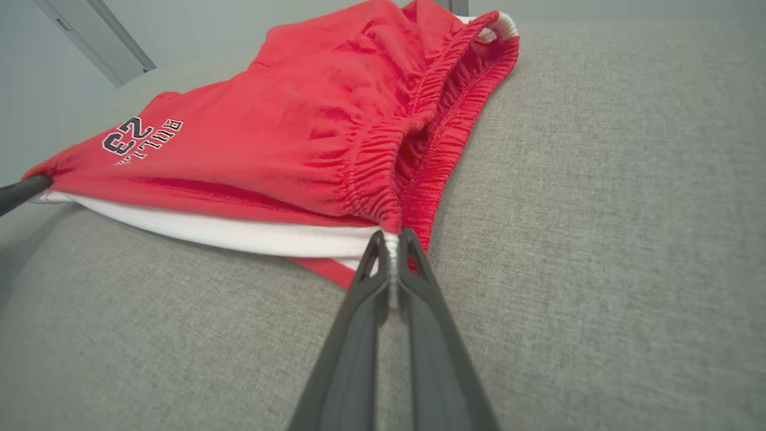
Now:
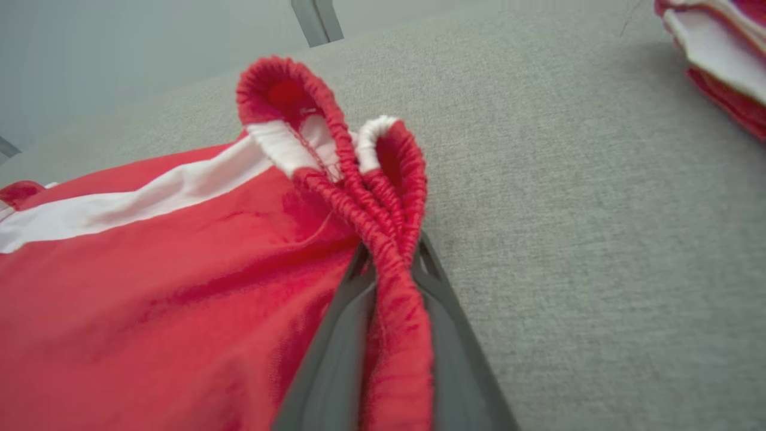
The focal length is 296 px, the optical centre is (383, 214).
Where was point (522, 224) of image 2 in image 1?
[632, 392]
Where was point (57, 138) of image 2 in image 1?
[174, 70]
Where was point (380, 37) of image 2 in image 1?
hidden
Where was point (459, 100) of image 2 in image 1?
[596, 170]
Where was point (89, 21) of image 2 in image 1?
out of view
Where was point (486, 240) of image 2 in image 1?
[578, 394]
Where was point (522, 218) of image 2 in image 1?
[635, 382]
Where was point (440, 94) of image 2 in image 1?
[572, 153]
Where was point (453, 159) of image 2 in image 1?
[567, 258]
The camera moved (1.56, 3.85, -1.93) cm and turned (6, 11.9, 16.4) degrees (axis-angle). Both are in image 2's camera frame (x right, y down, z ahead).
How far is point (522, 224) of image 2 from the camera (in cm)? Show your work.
Same point in image 1: (632, 392)
Lens distortion: too large to triangulate
Estimated depth ≈ 11.6 cm
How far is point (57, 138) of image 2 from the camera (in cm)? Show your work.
Same point in image 1: (174, 70)
Lens distortion: too large to triangulate
Estimated depth ≈ 36.3 cm
